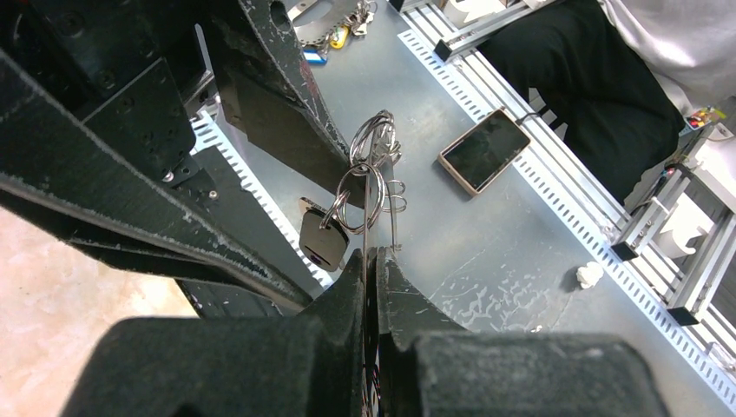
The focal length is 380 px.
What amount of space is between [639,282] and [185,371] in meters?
0.679

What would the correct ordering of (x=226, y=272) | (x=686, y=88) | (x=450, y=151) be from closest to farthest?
(x=226, y=272), (x=450, y=151), (x=686, y=88)

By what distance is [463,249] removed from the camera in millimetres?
493

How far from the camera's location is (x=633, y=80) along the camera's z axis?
782 mm

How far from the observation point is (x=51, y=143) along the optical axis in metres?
0.077

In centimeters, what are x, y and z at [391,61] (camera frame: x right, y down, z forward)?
(2.9, -23.5, 59.8)

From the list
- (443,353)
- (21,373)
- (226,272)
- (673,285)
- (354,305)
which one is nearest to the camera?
(443,353)

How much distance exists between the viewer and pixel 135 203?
9.1 cm

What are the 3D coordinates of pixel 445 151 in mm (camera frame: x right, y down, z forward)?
(102, -81, 535)

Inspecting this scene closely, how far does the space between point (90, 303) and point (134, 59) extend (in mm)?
346

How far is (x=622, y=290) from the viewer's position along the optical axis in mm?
545

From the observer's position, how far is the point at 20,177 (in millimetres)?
74

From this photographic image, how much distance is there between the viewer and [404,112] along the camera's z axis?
561 millimetres

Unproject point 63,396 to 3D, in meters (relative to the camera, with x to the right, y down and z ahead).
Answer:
(-0.270, 0.163, 0.323)

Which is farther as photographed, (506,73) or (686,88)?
(686,88)

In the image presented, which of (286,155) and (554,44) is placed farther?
(554,44)

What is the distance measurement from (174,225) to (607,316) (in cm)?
58.3

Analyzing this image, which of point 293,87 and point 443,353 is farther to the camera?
point 293,87

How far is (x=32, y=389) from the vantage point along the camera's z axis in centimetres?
31.9

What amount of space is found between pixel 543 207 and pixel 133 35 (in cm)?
56.6

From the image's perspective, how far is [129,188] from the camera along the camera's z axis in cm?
9.0

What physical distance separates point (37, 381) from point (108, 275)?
100 mm

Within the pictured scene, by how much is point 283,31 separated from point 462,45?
57.5cm
